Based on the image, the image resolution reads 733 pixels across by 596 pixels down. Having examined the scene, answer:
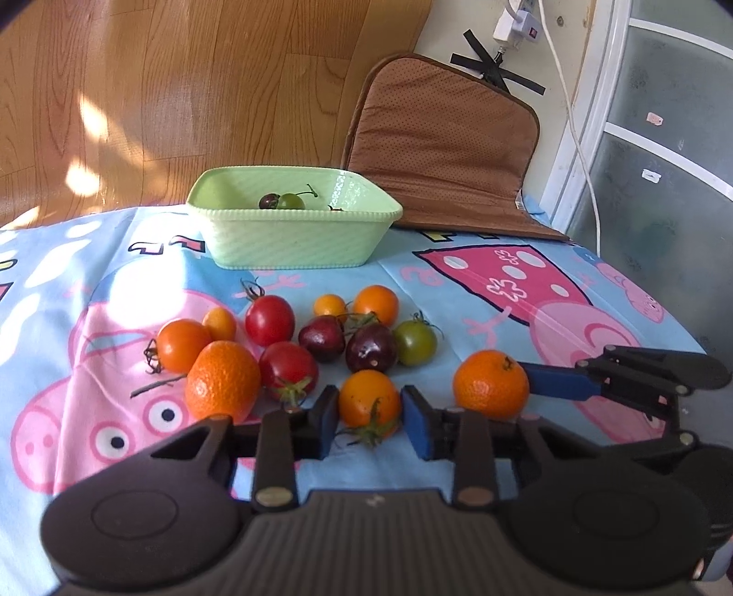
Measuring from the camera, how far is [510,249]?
402 mm

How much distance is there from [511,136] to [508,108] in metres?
0.057

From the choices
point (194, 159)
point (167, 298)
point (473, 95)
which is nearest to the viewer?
point (167, 298)

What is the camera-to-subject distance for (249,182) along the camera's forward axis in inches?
13.47

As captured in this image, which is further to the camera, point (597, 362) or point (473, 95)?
point (473, 95)

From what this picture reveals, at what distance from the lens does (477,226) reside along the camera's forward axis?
0.411 m

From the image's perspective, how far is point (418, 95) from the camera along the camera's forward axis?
415 millimetres

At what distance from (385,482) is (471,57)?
582 millimetres

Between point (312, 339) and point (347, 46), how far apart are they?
393 millimetres

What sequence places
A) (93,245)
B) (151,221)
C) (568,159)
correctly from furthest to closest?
1. (568,159)
2. (151,221)
3. (93,245)

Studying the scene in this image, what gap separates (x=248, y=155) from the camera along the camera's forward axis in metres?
0.402

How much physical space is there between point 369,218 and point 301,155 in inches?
10.40

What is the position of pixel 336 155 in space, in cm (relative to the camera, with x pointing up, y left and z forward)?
(23.2, 5.5, 45.3)

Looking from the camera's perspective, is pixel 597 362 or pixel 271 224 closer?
pixel 597 362

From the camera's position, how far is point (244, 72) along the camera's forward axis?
0.318m

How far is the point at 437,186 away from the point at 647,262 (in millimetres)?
441

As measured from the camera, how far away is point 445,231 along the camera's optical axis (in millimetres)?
408

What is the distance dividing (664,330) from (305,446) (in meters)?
0.469

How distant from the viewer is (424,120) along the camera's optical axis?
444 mm

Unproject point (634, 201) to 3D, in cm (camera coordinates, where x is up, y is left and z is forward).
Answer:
(22.3, -50.8, 49.9)

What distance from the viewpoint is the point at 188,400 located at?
12.9 centimetres

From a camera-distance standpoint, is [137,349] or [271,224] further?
[271,224]

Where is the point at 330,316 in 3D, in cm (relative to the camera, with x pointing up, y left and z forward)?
(0.0, 2.5, 19.1)
